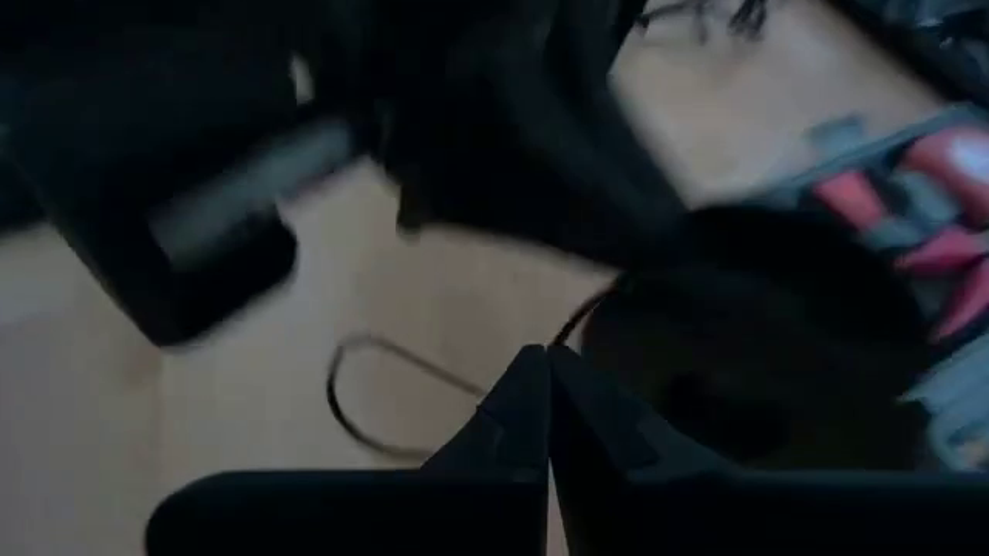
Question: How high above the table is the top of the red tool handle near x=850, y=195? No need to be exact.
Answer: about 2 centimeters

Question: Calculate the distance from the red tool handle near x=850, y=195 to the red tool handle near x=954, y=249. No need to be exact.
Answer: about 5 centimeters

